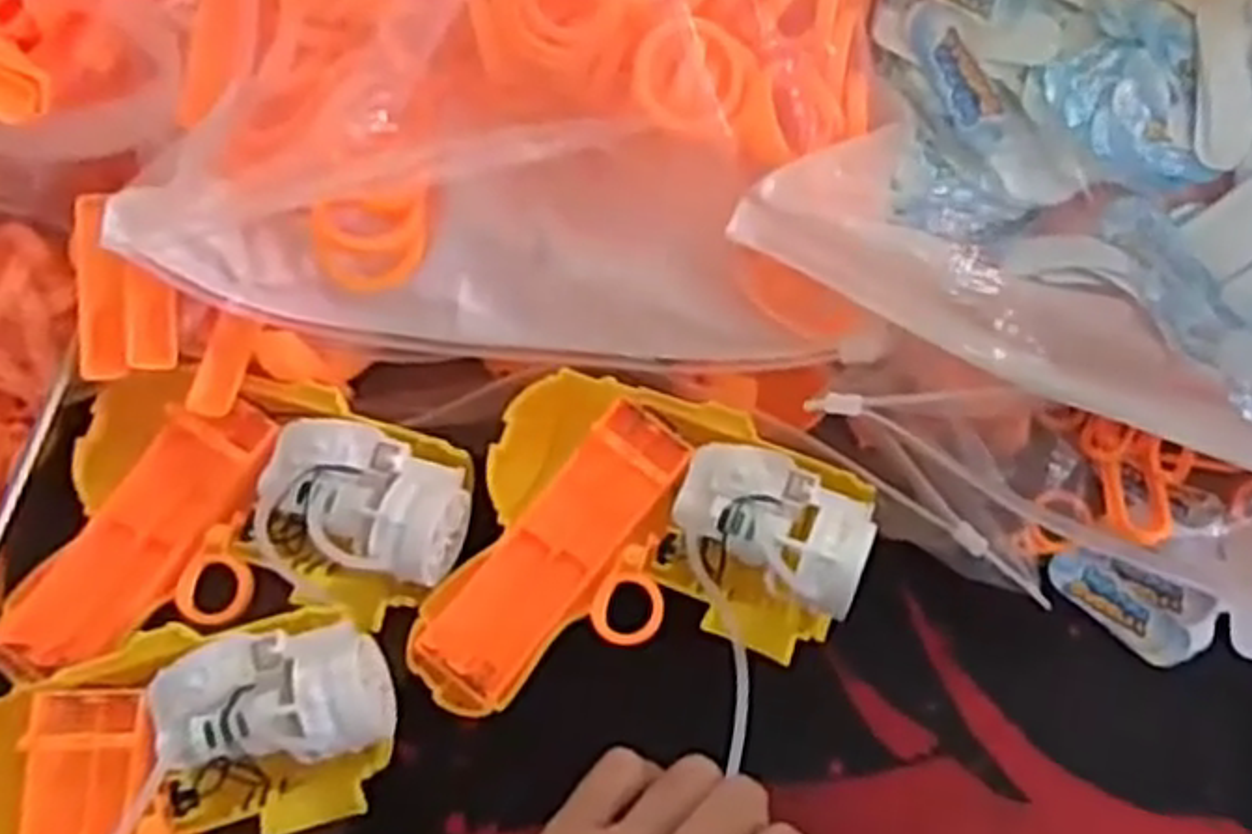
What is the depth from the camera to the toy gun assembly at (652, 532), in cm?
41.8
